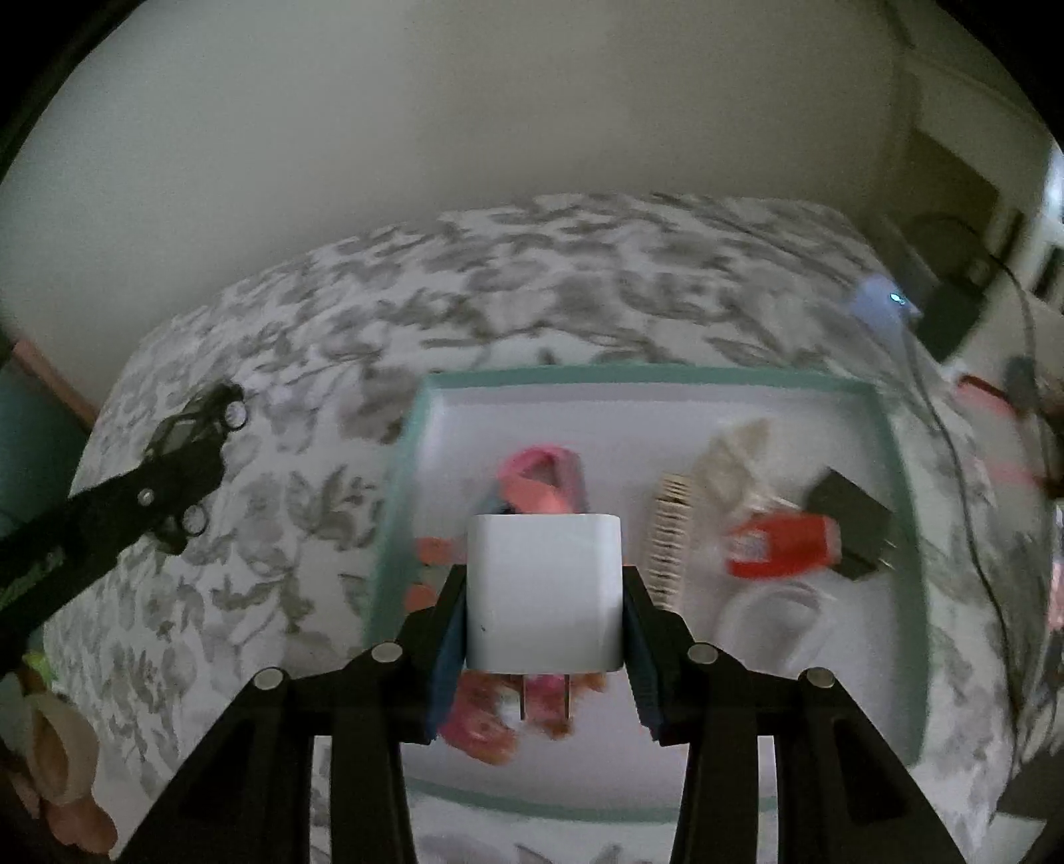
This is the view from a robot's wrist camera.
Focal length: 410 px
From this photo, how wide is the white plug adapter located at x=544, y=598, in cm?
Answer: 4.0
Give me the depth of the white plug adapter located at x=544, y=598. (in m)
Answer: 0.098
